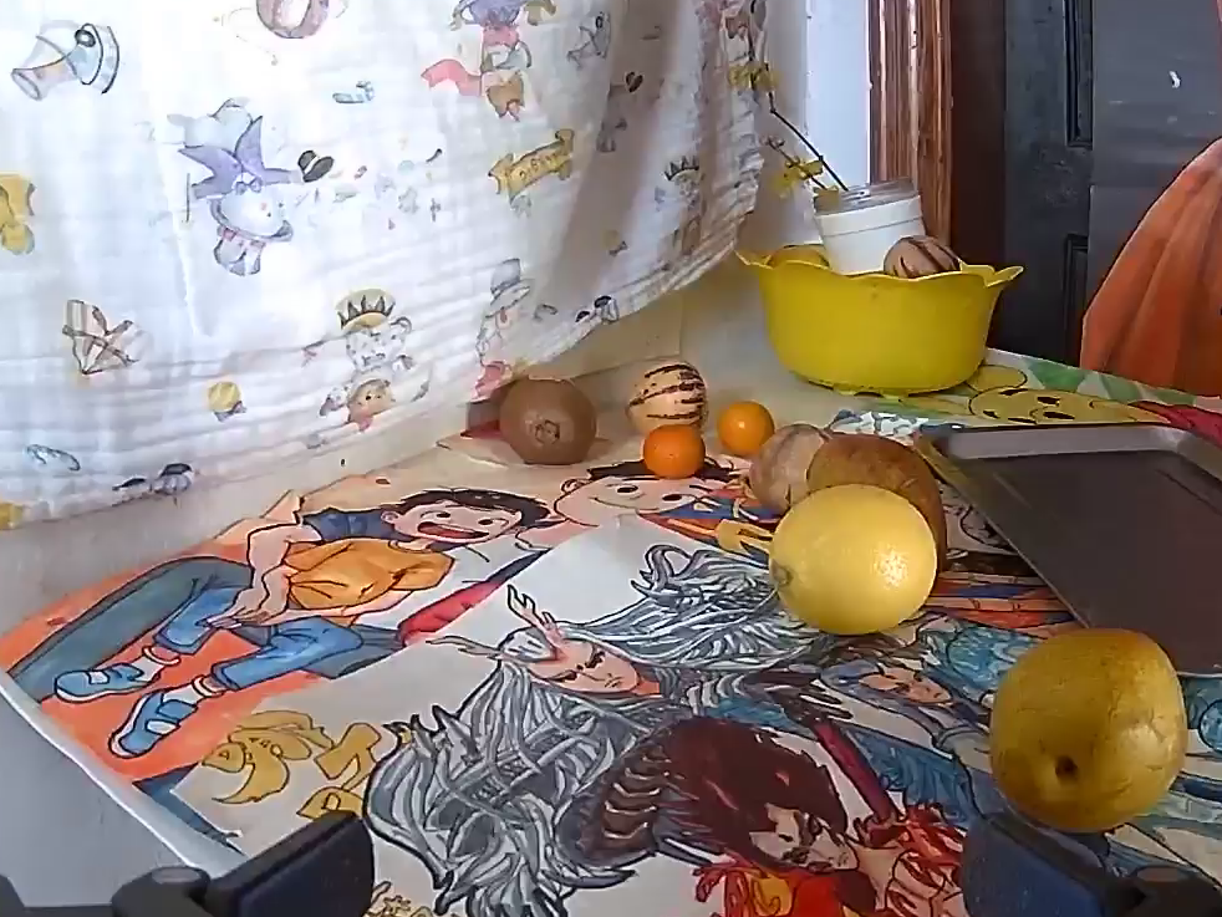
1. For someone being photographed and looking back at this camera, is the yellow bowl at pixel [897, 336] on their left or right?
left
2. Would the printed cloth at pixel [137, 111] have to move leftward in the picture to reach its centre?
no
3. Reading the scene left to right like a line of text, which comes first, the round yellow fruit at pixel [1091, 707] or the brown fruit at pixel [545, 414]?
the brown fruit
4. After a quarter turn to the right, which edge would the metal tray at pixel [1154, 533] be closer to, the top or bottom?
bottom
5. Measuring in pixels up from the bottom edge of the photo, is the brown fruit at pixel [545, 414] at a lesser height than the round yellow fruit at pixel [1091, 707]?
no
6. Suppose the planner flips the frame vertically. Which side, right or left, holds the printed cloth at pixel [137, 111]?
left
